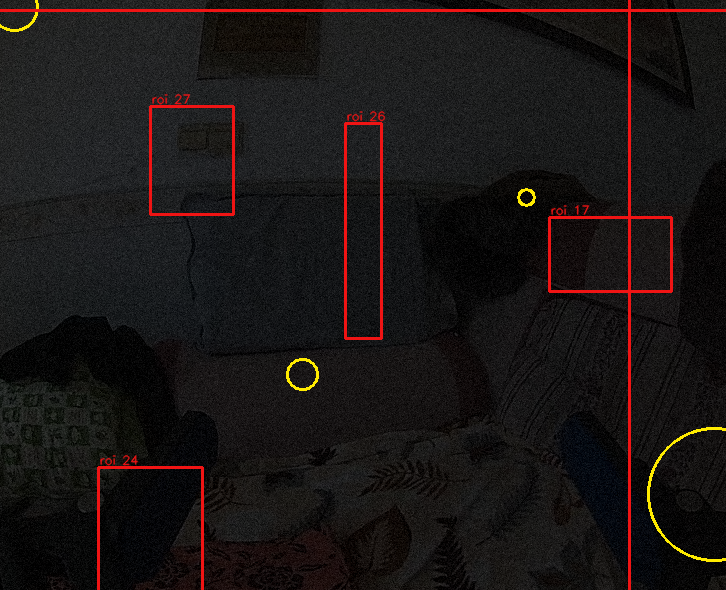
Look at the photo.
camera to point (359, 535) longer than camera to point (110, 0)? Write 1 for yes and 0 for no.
0
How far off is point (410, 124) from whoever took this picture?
Approx. 108.0 centimetres.
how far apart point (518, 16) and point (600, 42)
Approx. 44.4 centimetres.
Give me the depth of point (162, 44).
Approx. 83.8 centimetres.
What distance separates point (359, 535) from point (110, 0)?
Approx. 141.8 centimetres.
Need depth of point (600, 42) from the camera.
Approx. 121.4 centimetres.
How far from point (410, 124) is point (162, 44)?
Approx. 74.1 centimetres.
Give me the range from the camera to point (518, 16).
Approx. 109.9 centimetres.
